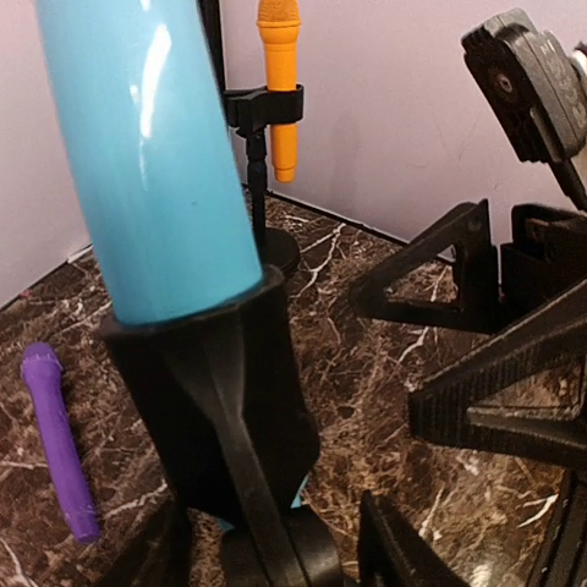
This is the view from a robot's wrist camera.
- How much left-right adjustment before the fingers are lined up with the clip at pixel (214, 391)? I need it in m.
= left: 0.011
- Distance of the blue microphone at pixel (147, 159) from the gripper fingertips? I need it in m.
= 0.085
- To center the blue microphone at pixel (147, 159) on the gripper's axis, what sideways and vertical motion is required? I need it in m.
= left: 0.024; up: 0.080
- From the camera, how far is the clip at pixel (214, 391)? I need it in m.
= 0.071
